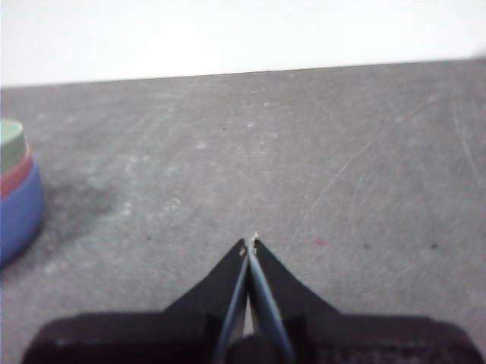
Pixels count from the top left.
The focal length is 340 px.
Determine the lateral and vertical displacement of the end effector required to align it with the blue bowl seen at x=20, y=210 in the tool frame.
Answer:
left 18.8 cm, down 5.3 cm
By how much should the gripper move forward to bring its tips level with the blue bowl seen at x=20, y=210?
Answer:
about 14.1 cm
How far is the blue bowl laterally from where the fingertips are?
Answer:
left 18.8 cm
